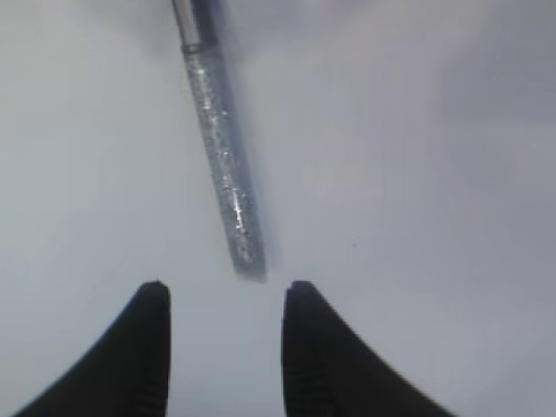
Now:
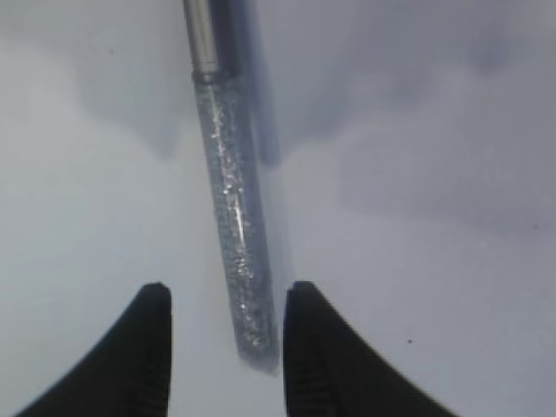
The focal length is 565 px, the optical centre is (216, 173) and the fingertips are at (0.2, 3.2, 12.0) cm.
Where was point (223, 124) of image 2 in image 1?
[207, 84]
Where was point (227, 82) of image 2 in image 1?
[207, 50]
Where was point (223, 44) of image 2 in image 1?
[203, 27]
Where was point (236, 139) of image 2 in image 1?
[218, 93]
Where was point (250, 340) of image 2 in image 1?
[242, 254]
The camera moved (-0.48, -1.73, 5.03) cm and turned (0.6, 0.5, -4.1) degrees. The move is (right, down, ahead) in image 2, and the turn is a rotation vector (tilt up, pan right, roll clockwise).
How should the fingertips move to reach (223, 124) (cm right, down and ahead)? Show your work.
Match in image 1: (207, 84)
Lens distortion: small
Without the rotation = (207, 84) rotated by (-0.6, -0.5, 4.1) degrees = (208, 89)
Shift in y = 89 - 124 = -35 px
Pixels from centre = 89 - 173 = -84 px
Depth = (focal length * move down - pixels from centre * move ahead) / shift = (565 * (-1.73) - (-84) * 5.03) / (-35) = (-977.45 - (-422.52)) / (-35) = -554.93 / (-35) = 15.9 cm
Right of the camera = (x - centre x) * depth / focal length = (223 - 216) * 15.9 / 565 = 0.2 cm
Down from the camera = (y - centre y) * depth / focal length = (124 - 173) * 15.9 / 565 = -1.4 cm
From the fingertips = (right, down, depth) - fingertips = (0.2, -1.4, 15.9) - (0.2, 3.2, 12.0) = (0.0, -4.6, 3.9) cm
Between the fingers? no
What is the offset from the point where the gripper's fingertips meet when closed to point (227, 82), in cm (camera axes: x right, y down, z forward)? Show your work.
Match in image 1: (207, 50)
Lens distortion: small
Without the rotation = (207, 50) rotated by (-0.6, -0.5, 4.1) degrees = (211, 56)
Shift in y = 56 - 82 = -26 px
Pixels from centre = 56 - 173 = -117 px
Depth = (focal length * move down - pixels from centre * move ahead) / shift = (565 * (-1.73) - (-117) * 5.03) / (-26) = (-977.45 - (-588.51)) / (-26) = -388.94 / (-26) = 15.0 cm
Right of the camera = (x - centre x) * depth / focal length = (227 - 216) * 15.0 / 565 = 0.3 cm
Down from the camera = (y - centre y) * depth / focal length = (82 - 173) * 15.0 / 565 = -2.4 cm
From the fingertips = (right, down, depth) - fingertips = (0.3, -2.4, 15.0) - (0.2, 3.2, 12.0) = (0.1, -5.6, 3.0) cm
Between the fingers? no
